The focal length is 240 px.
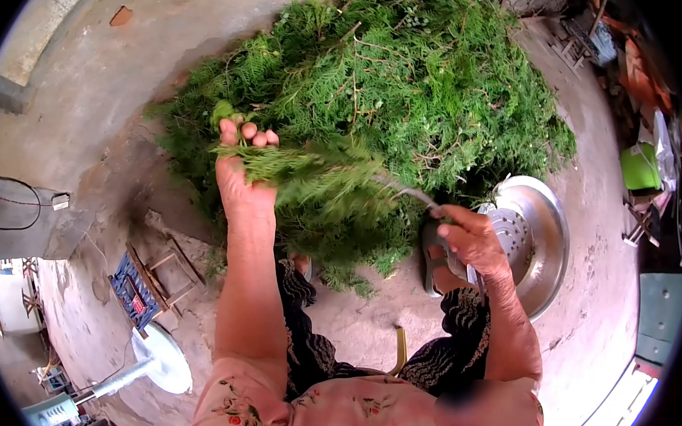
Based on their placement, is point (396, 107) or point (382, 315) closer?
point (396, 107)

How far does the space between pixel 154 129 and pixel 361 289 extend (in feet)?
2.944

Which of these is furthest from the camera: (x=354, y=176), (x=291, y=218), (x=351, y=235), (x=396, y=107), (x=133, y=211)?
(x=133, y=211)

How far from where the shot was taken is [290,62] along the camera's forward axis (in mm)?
508

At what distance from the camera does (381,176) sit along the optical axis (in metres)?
0.310

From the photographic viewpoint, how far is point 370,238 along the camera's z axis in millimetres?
611

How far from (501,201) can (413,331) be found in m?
0.528

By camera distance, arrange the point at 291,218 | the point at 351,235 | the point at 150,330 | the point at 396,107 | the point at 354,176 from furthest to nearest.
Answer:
the point at 150,330, the point at 351,235, the point at 291,218, the point at 396,107, the point at 354,176

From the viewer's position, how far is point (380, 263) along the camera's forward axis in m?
0.718

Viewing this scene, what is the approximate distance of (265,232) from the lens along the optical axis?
10.22 inches

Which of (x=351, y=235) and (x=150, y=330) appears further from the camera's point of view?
(x=150, y=330)

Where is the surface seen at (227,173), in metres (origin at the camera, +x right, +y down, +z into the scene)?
(-0.121, -0.042, 0.237)

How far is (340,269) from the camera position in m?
0.719

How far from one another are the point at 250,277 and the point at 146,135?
796 mm

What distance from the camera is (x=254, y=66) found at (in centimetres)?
46.9

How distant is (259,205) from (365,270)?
0.534 metres

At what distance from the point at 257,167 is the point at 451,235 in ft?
0.851

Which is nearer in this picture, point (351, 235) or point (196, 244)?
point (351, 235)

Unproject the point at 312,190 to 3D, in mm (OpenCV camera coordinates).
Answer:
(-31, -26, 268)

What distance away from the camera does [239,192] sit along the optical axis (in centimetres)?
24.2

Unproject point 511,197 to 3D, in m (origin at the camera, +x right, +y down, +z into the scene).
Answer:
(0.579, -0.050, 0.665)

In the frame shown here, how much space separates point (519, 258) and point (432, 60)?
0.723m

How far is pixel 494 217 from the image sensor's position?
27.12 inches
